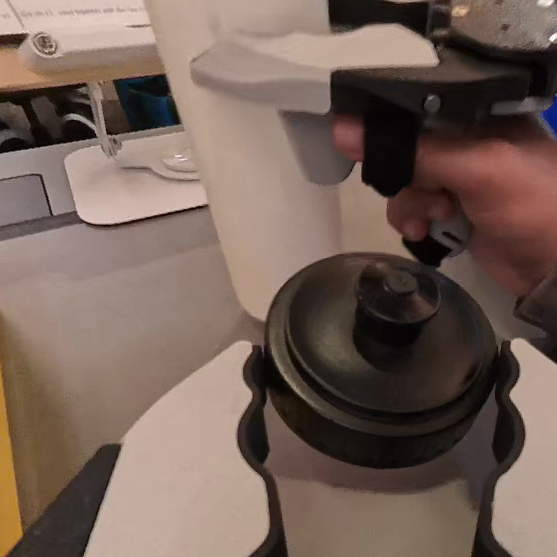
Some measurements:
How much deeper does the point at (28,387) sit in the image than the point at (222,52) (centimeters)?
About 10.7cm.
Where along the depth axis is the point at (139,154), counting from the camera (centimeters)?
About 56.0cm.
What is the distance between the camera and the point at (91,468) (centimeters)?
About 8.8cm.
